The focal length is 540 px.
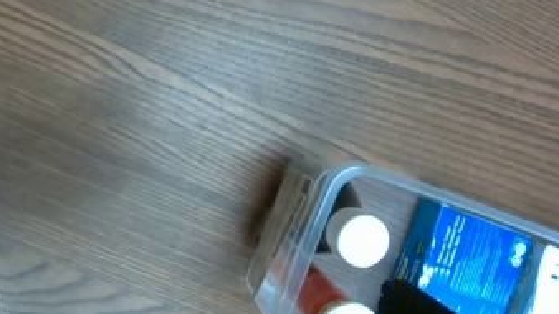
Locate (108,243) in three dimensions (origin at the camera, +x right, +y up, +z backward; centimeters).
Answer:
(-12.4, -6.3, -38.1)

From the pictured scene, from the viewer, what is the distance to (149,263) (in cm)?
39.3

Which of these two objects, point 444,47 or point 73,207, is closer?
point 73,207

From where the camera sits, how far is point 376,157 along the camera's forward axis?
43.8 centimetres

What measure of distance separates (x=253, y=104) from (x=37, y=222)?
0.583 feet

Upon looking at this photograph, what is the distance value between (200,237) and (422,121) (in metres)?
0.20

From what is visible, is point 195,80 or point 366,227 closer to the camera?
point 366,227

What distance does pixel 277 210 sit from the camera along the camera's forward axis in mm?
390

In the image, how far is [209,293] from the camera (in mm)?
411

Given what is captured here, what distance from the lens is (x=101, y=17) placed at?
0.35 metres

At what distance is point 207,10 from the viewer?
14.90 inches

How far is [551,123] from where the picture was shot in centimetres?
48.3

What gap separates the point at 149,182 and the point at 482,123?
0.27 metres

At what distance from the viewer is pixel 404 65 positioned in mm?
434

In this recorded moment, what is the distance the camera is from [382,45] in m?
0.43

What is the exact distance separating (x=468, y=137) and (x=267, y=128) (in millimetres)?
168

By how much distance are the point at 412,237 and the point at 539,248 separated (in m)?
0.10

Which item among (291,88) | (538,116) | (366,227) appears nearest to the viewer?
(366,227)

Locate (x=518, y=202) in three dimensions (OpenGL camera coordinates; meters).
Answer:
(0.192, -0.035, -0.484)

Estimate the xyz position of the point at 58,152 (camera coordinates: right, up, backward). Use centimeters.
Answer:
(-15.5, 0.2, -35.9)

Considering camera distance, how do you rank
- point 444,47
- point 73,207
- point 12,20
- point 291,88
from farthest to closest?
point 444,47
point 291,88
point 73,207
point 12,20

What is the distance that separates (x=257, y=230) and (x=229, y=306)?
0.06 meters

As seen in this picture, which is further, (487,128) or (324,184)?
(487,128)
